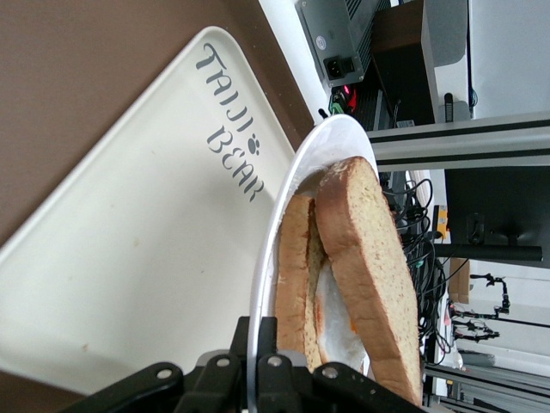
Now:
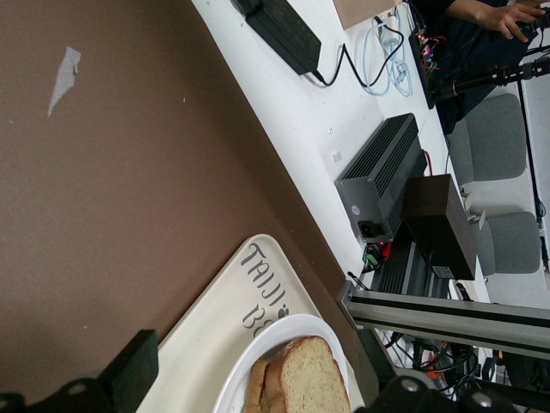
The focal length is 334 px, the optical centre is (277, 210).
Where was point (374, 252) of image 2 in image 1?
[340, 101]
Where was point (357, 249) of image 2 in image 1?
[323, 95]
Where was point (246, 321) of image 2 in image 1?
[211, 143]
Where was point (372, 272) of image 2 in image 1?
hidden
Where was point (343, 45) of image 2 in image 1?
out of view
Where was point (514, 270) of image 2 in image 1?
hidden
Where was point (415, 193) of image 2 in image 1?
[385, 25]
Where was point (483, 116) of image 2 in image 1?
out of view
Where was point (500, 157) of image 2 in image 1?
[442, 41]
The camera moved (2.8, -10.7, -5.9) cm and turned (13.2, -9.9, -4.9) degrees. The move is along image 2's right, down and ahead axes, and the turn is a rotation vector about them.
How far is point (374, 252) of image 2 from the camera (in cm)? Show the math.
Match in image 1: (340, 101)
Lens distortion: small
With the camera's turn undone = (340, 101) rotated by (-13.2, 9.9, 4.9) degrees = (404, 186)
Disparity in y = 186 - 252 = -66 px
Pixels from centre = 186 - 210 = -24 px
Depth = (focal length * move down - pixels from centre * move ahead) / disparity = (334 * (-10.7) - (-24) * (-5.9)) / (-66) = (-3573.8 - 141.6) / (-66) = -3715.4 / (-66) = 56.3 cm
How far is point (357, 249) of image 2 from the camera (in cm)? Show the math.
Match in image 1: (323, 95)
Lens distortion: small
With the camera's turn undone = (323, 95) rotated by (-13.2, 9.9, 4.9) degrees = (387, 180)
Disparity in y = 180 - 249 = -69 px
Pixels from centre = 180 - 210 = -30 px
Depth = (focal length * move down - pixels from centre * move ahead) / disparity = (334 * (-10.7) - (-30) * (-5.9)) / (-69) = (-3573.8 - 177) / (-69) = -3750.8 / (-69) = 54.4 cm
